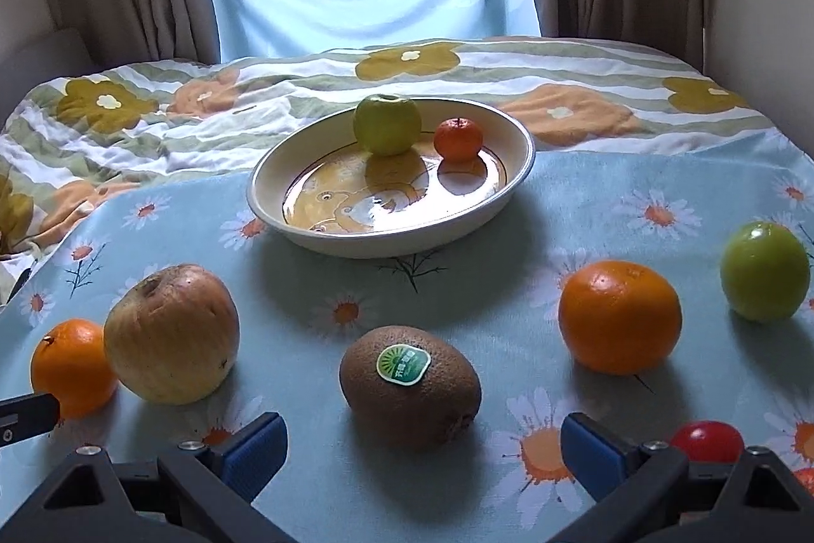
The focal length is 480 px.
**Splitting the image with a vertical line between the red fruit at (708, 438) and the green apple at (388, 122), is the red fruit at (708, 438) in the left or right part?**
right

**Suppose the kiwi and the large orange at (73, 366) switched positions. On which side of the large orange at (73, 366) would the kiwi then be, left or right?**
left

**Were the wrinkled yellow apple at (172, 341) swapped with the small mandarin at (460, 138), would the wrinkled yellow apple at (172, 341) move toward the left side of the frame?**
no

**A gripper sweeps horizontally across the image from the right edge to the left edge. Which does it pass first, the kiwi or the red fruit at (708, 438)?**
the red fruit

**Imagine showing someone this image flipped left-to-right; which object would they see farther right, the small mandarin at (460, 138) or the wrinkled yellow apple at (172, 341)?**
the wrinkled yellow apple

